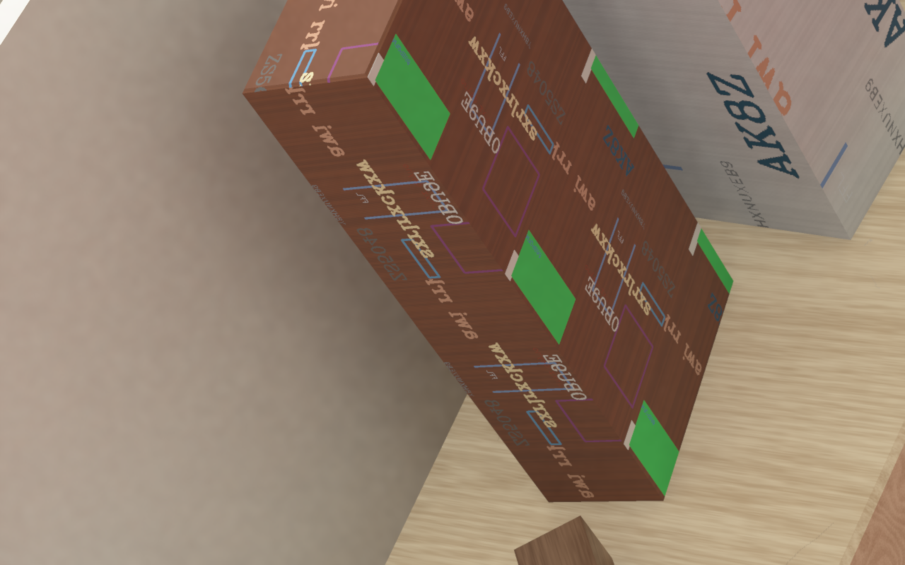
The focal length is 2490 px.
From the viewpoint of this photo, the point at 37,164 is 65.1 centimeters away.
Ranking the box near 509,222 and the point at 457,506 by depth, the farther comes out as the point at 457,506.
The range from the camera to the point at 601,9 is 73.7 centimeters.
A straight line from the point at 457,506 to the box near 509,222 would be 13.5 centimeters long.
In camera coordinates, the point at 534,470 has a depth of 74.3 centimeters.
